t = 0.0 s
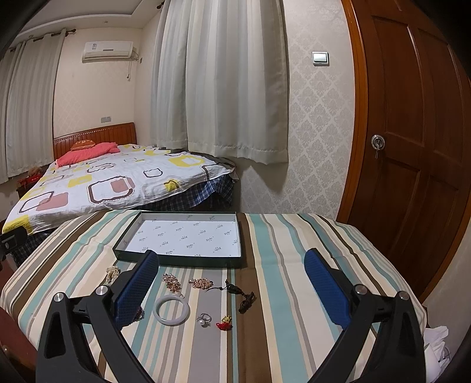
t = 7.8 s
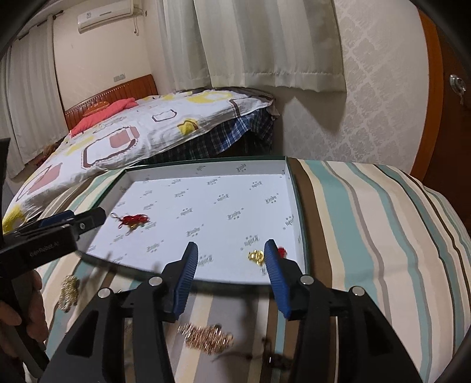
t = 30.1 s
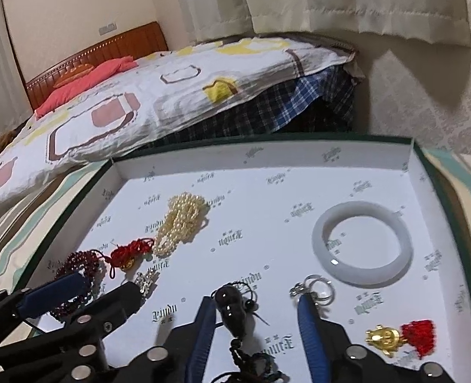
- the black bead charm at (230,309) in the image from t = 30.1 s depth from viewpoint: 14 cm
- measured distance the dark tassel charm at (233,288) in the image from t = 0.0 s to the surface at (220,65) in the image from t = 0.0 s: 117 cm
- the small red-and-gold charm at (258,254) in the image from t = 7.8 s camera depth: 19 cm
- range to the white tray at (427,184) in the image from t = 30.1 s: 16 cm
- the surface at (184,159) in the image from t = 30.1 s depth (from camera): 28 cm
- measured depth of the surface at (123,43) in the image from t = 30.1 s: 208 cm
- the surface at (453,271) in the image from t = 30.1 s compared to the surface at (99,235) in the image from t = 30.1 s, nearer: The surface at (453,271) in the image from t = 30.1 s
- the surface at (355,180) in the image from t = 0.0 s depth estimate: 70 cm
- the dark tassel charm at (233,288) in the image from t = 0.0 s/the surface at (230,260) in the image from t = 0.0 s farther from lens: The surface at (230,260) in the image from t = 0.0 s
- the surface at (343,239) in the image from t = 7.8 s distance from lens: 19 cm
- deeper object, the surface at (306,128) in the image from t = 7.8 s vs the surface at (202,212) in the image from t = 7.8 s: The surface at (306,128) in the image from t = 7.8 s
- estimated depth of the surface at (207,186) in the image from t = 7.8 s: 31 cm
